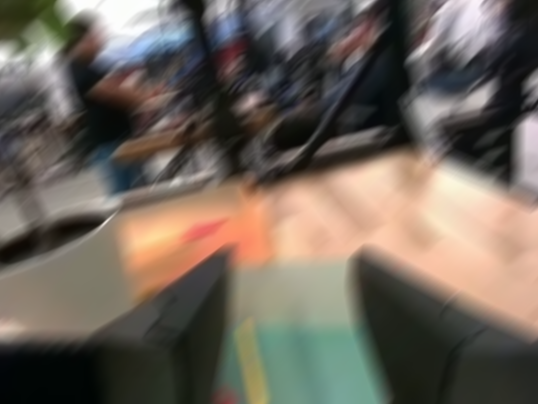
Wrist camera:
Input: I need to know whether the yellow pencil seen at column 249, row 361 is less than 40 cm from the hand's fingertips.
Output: yes
